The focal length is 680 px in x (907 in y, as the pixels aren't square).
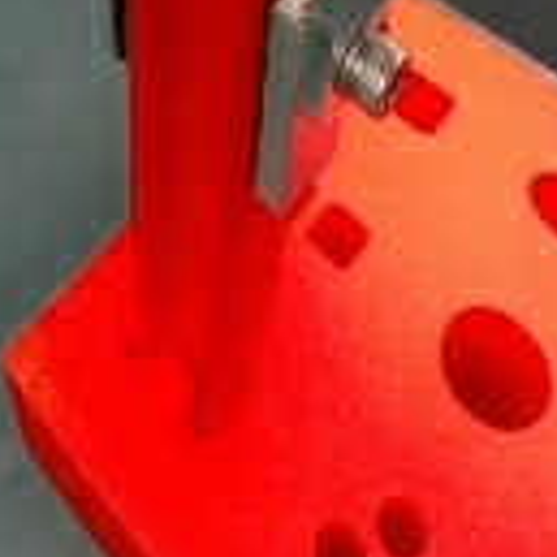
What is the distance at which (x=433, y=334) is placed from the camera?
9.44 inches

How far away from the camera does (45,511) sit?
0.801 ft

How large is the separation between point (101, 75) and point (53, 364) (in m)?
0.172

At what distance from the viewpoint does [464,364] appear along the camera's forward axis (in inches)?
10.30

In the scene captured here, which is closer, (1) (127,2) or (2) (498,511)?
(1) (127,2)

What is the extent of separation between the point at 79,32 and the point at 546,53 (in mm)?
259

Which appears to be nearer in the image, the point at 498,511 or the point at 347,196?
the point at 498,511

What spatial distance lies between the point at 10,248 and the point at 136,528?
5.61 inches

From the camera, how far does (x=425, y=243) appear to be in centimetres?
25.8

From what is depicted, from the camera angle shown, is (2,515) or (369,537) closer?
(369,537)

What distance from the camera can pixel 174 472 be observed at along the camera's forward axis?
205 mm

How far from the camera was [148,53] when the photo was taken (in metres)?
0.145

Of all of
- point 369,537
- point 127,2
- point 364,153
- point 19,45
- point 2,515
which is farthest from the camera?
point 19,45

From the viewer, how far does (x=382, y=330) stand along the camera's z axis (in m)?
0.238

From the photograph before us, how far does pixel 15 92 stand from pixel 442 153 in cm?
21.6

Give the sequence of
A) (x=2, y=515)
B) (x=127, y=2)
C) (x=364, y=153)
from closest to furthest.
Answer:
(x=127, y=2), (x=2, y=515), (x=364, y=153)

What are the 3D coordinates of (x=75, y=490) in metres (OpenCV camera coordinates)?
(-0.068, 0.053, 0.223)

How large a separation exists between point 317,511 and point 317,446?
0.63 inches

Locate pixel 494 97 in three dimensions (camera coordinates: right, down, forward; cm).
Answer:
(9.1, -5.8, 29.9)

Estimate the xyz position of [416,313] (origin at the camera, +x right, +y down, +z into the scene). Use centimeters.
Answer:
(4.7, 0.9, 24.3)

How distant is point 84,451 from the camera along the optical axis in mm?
205

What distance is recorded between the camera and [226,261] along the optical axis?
0.173 meters

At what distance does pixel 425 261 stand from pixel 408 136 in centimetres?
4.9
